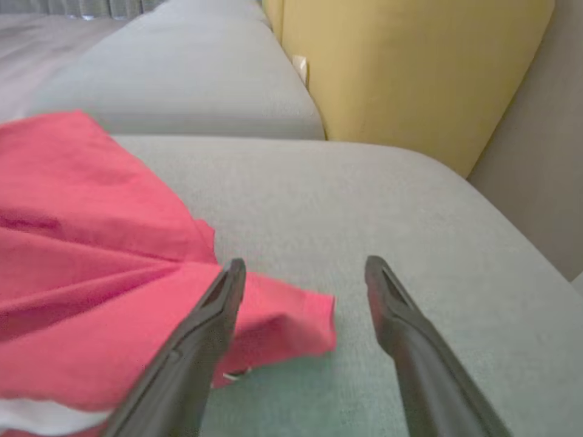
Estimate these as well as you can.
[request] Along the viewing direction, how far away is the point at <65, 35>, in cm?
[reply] 235.0
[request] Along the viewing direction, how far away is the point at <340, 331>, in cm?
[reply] 19.2
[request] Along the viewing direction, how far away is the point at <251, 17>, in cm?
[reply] 139.8
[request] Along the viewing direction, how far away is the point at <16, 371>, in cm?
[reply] 12.5
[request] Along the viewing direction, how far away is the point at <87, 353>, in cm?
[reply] 12.6
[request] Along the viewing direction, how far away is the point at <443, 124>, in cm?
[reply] 56.0
